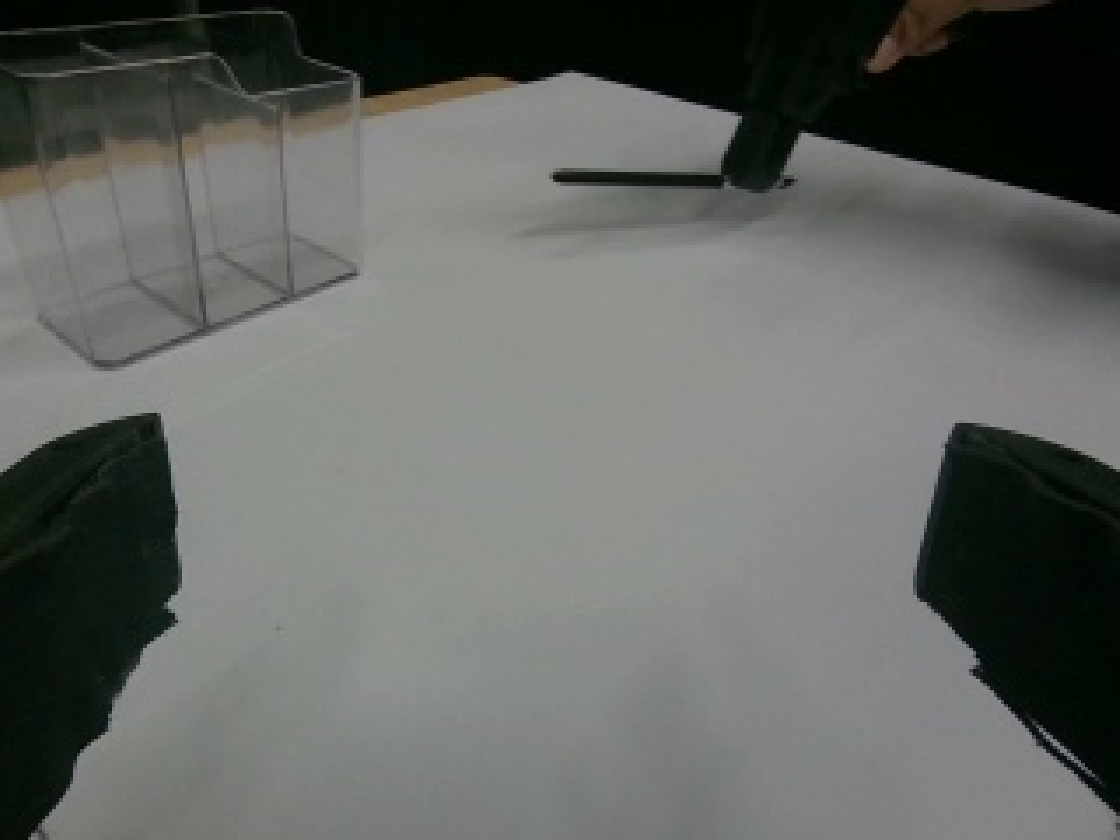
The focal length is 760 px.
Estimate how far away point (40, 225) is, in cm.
25.7
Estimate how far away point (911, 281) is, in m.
0.39
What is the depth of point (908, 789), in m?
0.17
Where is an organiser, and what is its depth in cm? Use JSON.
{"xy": [169, 131], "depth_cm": 25.3}
